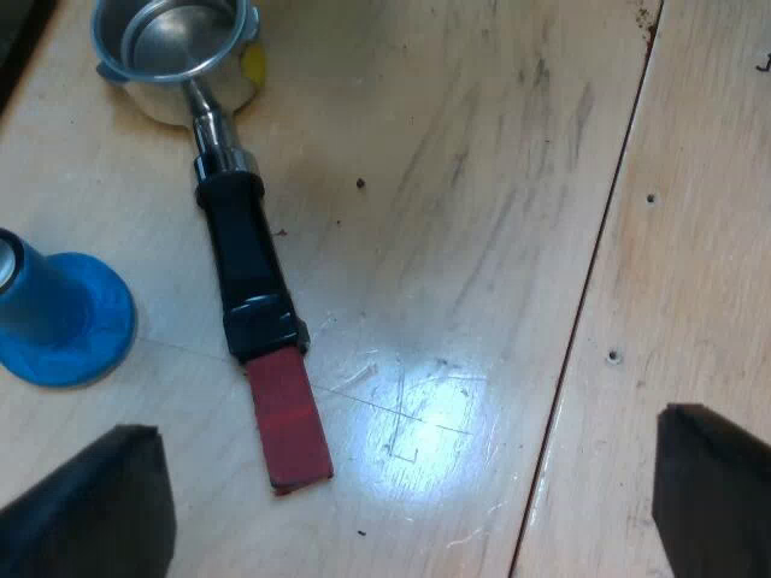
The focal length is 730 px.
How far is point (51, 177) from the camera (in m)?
0.294
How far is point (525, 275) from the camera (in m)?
0.294
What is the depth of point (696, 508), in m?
0.106
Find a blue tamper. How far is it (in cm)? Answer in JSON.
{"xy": [68, 324], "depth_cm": 24.9}
